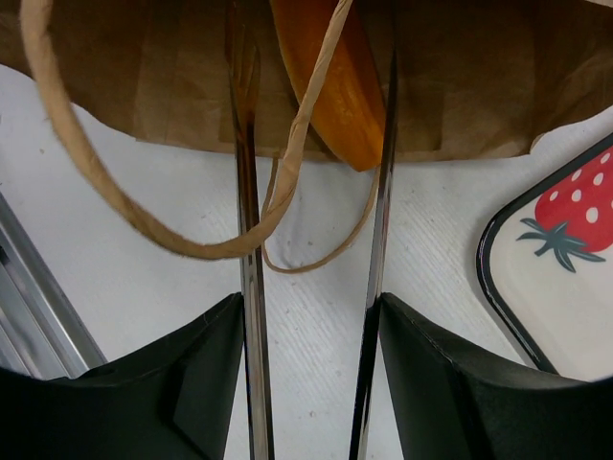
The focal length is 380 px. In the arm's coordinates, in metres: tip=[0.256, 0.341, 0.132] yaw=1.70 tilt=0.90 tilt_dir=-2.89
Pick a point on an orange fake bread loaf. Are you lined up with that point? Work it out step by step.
Orange fake bread loaf: pixel (348, 120)
Where the gripper would land if lowered vertically: (338, 262)
Error right in the picture ≈ 0.011 m
Error up in the picture ≈ 0.085 m
Picture right, in the arm's axes = (cos(yaw), sin(yaw)) = (cos(1.70), sin(1.70)) = (-0.129, 0.992)
Picture up, in the arm's axes = (-sin(yaw), cos(yaw)) = (-0.992, -0.129)
Move = error right × picture right + error up × picture up = 0.011 × (-0.129, 0.992) + 0.085 × (-0.992, -0.129) = (-0.086, 0.000) m
Goal = tip + move = (0.256, 0.341) + (-0.086, 0.000) = (0.170, 0.341) m
Distance to move = √((-0.086)² + 0.000²) = 0.086 m
Lined up (within 0.02 m)? 0.086 ≥ 0.02, so no
